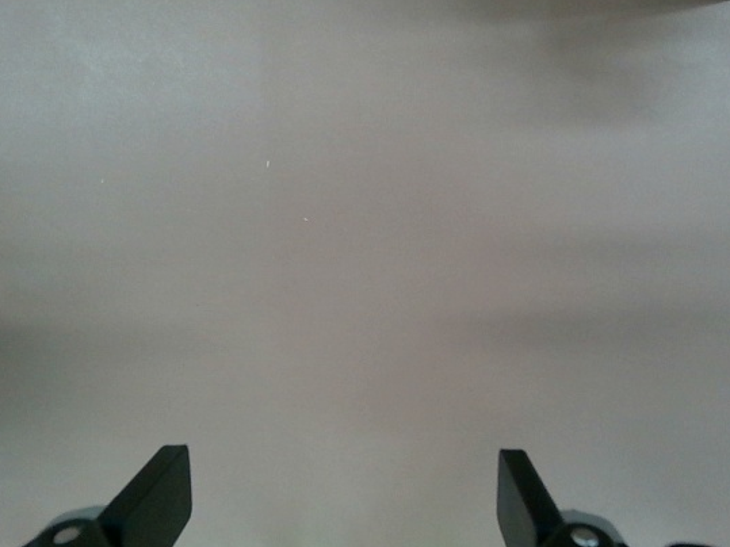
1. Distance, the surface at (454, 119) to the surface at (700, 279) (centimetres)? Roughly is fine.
Approximately 32 centimetres.
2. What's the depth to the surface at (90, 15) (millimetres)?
Approximately 503 millimetres.
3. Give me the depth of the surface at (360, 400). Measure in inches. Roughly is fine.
Approximately 24 inches.
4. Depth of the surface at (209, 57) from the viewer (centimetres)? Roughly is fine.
Approximately 51 centimetres.
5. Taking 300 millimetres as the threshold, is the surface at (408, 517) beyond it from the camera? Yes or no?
Yes.
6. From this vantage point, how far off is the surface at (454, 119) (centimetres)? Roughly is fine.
Approximately 51 centimetres.
